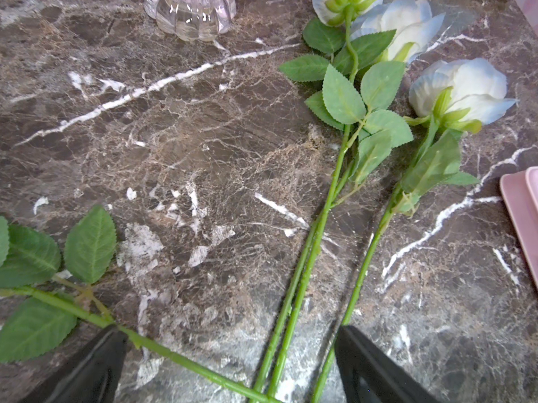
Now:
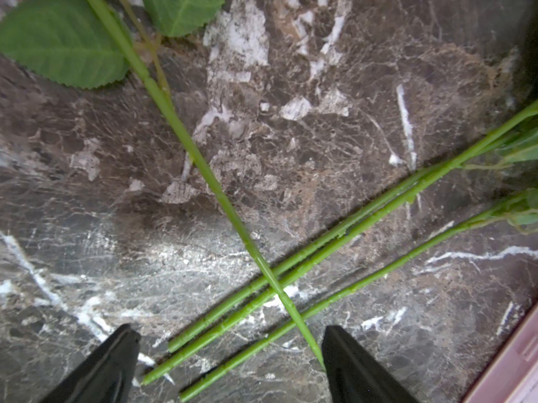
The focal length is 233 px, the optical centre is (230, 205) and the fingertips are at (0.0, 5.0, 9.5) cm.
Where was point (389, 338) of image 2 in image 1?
[417, 364]
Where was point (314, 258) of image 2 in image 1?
[284, 345]
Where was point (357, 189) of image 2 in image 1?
[278, 269]
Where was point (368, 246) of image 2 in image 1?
[323, 300]
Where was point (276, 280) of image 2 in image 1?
[263, 393]
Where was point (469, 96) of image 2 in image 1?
[306, 164]
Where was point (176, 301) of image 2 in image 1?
out of view
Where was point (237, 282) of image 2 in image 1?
out of view
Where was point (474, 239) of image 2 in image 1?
[403, 232]
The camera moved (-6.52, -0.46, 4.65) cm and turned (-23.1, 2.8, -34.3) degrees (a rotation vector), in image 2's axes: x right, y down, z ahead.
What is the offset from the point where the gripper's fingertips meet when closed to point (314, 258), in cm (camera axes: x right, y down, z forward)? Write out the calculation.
In image 1: (284, 345)
Lens distortion: small
Without the rotation = (284, 345) rotated by (23.1, -2.8, 34.3) degrees = (216, 243)
Parallax in x = 216 - 314 = -98 px
Pixels from centre = 216 - 230 = -14 px
Depth = (focal length * move right - pixels from centre * move ahead) / parallax = (233 * (-6.52) - (-14) * 4.65) / (-98) = (-1519.16 - (-65.1)) / (-98) = -1454.06 / (-98) = 14.8 cm
Right of the camera: about 5.4 cm
Down from the camera: about 3.2 cm
From the fingertips = (right, down, depth) - fingertips = (5.4, 3.2, 14.8) - (0.0, 5.0, 9.5) = (5.4, -1.8, 5.3) cm
Between the fingers? no
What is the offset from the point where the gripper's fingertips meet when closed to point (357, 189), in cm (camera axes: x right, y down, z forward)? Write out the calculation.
In image 1: (278, 269)
Lens distortion: small
Without the rotation = (278, 269) rotated by (23.1, -2.8, 34.3) degrees = (250, 190)
Parallax in x = 250 - 357 = -107 px
Pixels from centre = 250 - 230 = 20 px
Depth = (focal length * move right - pixels from centre * move ahead) / parallax = (233 * (-6.52) - 20 * 4.65) / (-107) = (-1519.16 - 93) / (-107) = -1612.16 / (-107) = 15.1 cm
Right of the camera = (x - centre x) * depth / focal length = (357 - 230) * 15.1 / 233 = 8.2 cm
Down from the camera = (y - centre y) * depth / focal length = (189 - 205) * 15.1 / 233 = -1.0 cm
From the fingertips = (right, down, depth) - fingertips = (8.2, -1.0, 15.1) - (0.0, 5.0, 9.5) = (8.2, -6.0, 5.6) cm
Between the fingers? no
